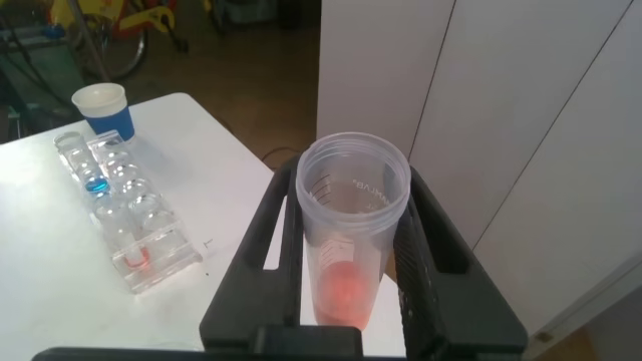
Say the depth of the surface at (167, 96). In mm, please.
711 millimetres
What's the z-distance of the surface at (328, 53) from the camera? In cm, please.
114.8 centimetres
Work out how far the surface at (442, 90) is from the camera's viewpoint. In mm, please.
1125 millimetres
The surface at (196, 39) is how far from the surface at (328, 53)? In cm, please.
226.3 centimetres
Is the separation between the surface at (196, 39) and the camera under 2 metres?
no
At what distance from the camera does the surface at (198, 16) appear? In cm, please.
309.6 centimetres
